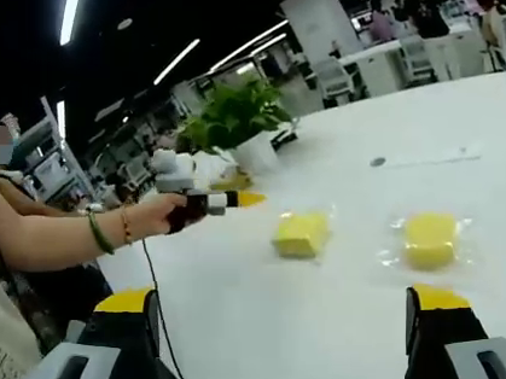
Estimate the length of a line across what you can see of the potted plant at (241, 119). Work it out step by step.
True size: about 26.6 cm
Endpoints: (227, 150), (260, 80)
Size in pixels = sqrt((260 - 227)^2 + (150 - 80)^2) = 77 px
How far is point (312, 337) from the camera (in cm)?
28.7
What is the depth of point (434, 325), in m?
0.064
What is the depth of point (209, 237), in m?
0.667
